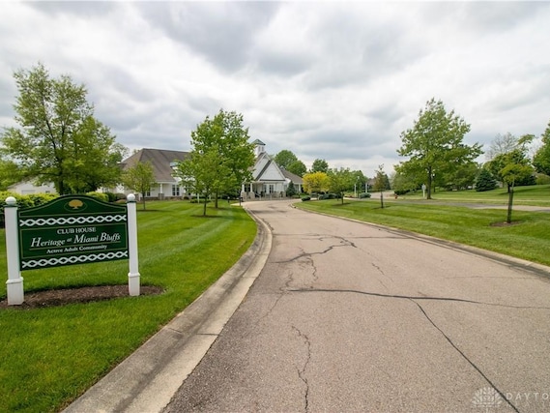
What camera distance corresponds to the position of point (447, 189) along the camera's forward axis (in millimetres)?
68956

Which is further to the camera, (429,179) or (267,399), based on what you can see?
(429,179)

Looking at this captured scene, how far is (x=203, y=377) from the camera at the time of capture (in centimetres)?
304

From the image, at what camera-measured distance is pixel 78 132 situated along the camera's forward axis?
2271cm

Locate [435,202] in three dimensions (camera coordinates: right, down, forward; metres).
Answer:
(13.87, -0.33, 25.60)

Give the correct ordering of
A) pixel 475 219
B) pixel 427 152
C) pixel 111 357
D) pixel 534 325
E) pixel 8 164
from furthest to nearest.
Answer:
1. pixel 427 152
2. pixel 8 164
3. pixel 475 219
4. pixel 534 325
5. pixel 111 357

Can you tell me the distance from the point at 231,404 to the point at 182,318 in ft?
6.69

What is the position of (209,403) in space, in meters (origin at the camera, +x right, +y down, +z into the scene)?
(-0.60, 1.79, 2.65)

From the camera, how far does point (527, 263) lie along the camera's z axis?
766 cm

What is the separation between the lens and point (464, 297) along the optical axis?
530 centimetres

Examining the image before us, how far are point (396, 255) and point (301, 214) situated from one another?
16.8 metres

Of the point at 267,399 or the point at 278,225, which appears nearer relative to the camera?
the point at 267,399

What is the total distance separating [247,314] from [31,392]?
2.71 metres

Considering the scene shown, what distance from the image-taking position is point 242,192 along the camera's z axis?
2237 inches

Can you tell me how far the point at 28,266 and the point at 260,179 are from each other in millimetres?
55945

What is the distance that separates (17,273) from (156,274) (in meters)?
2.30

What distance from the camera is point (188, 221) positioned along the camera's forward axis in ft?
53.2

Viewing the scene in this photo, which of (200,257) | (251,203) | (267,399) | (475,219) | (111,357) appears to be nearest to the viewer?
(267,399)

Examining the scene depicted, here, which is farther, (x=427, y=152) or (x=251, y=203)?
(x=251, y=203)

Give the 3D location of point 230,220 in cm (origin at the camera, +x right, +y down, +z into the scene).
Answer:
(-279, 85, 1822)

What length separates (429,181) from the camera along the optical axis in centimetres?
3169

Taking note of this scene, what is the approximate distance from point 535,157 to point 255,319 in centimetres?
6132

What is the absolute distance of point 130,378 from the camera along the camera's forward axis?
2.95 metres
